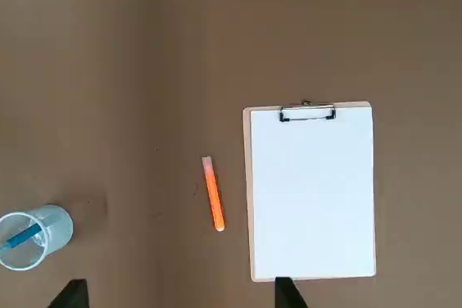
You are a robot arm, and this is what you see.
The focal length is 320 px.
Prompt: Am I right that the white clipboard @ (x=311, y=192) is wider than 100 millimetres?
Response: Yes

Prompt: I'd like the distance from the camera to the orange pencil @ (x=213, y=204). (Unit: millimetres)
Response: 557 millimetres, roughly.

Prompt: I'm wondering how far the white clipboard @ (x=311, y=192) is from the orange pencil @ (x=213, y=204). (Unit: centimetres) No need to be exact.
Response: Roughly 18 centimetres.

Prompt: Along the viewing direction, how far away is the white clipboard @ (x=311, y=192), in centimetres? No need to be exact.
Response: Somewhere near 56 centimetres.

